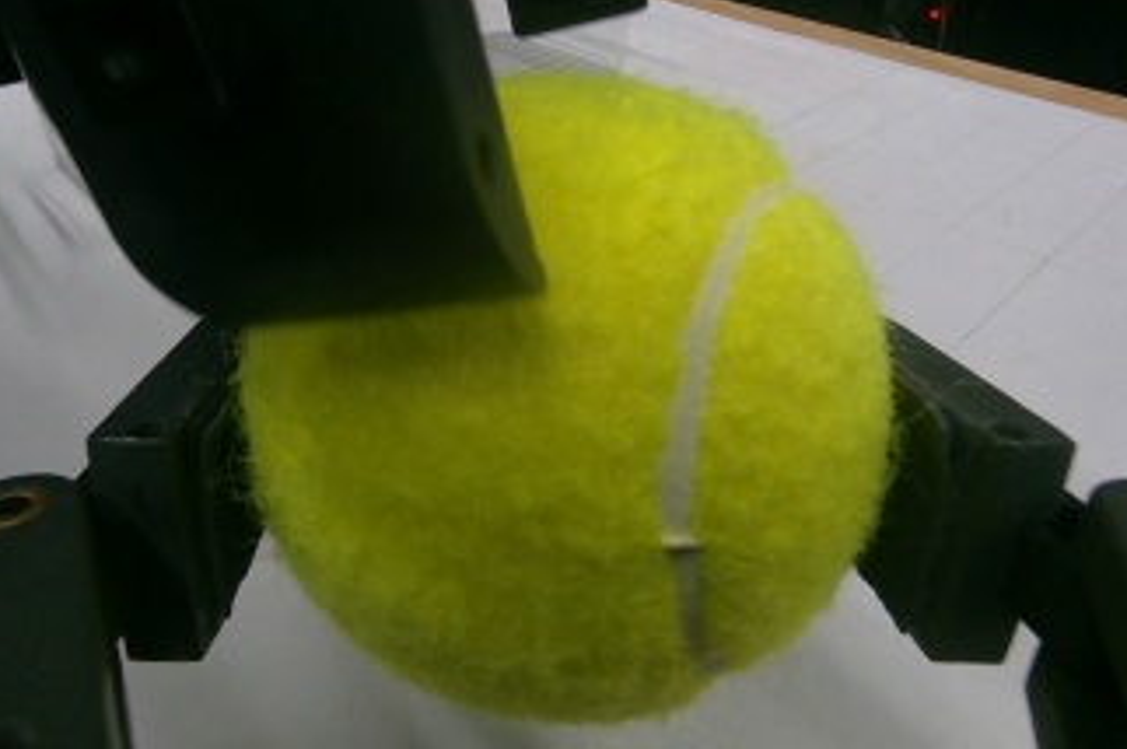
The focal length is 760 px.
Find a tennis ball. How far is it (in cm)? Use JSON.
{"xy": [568, 470], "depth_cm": 4.7}
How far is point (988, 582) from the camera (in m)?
0.066
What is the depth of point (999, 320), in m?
0.222
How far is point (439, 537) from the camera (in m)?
0.049
